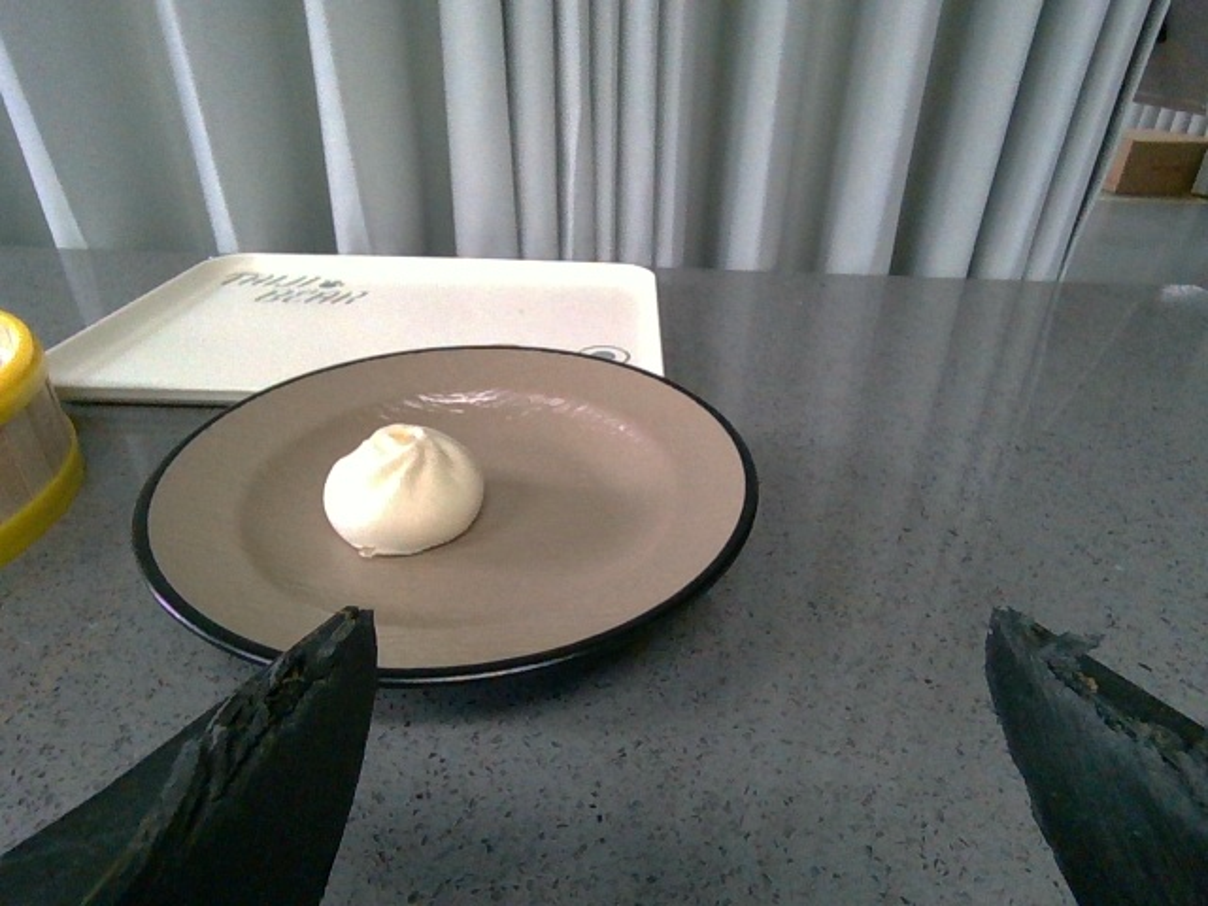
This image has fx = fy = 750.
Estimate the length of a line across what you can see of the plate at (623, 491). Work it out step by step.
Physical span ≈ 21.2 cm
Opposite edges: (134, 545), (756, 483)
Span in the image = √((756 - 134)² + (545 - 483)²) = 625 px
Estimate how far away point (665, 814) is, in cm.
21.6
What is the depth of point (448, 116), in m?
0.65
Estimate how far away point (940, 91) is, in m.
0.64
